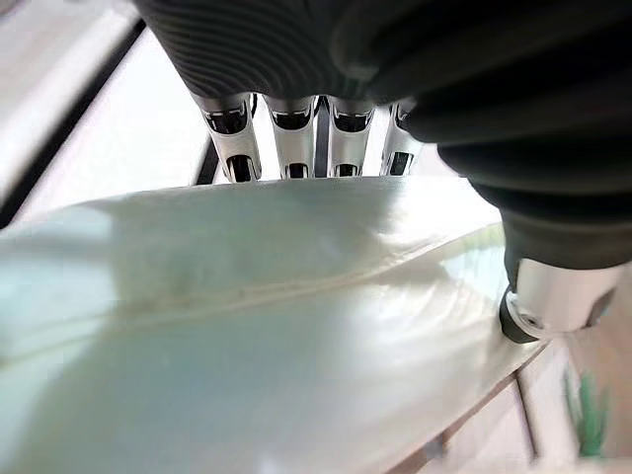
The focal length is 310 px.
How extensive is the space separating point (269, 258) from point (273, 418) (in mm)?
49

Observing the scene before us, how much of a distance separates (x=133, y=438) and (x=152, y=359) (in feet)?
0.063

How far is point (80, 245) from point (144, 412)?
2.10 inches

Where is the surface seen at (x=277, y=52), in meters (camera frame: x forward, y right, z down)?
(0.066, -0.010, -0.043)

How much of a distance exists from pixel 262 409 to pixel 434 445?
0.246 feet

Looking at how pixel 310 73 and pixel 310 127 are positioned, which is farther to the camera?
pixel 310 127

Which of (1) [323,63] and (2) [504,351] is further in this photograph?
(2) [504,351]

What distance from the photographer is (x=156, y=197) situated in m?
0.111

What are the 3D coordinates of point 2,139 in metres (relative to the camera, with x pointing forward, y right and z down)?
(0.142, -0.148, -0.054)

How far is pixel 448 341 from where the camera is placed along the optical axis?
107 mm

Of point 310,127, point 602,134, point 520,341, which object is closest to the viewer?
point 602,134

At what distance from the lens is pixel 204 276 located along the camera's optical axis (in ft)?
0.331

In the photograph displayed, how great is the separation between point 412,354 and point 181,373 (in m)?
0.071

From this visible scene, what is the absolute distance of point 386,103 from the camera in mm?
68

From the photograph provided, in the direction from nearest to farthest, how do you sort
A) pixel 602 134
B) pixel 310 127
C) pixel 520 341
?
pixel 602 134
pixel 520 341
pixel 310 127

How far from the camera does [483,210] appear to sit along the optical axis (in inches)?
5.05

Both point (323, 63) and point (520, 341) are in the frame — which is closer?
point (323, 63)

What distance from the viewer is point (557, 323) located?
88mm

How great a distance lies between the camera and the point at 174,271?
10.0 cm

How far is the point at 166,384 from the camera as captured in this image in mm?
85

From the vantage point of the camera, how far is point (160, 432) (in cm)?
8.2

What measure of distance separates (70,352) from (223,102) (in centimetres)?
8.8

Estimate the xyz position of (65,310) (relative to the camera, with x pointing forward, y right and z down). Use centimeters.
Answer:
(9.0, -7.5, 1.6)
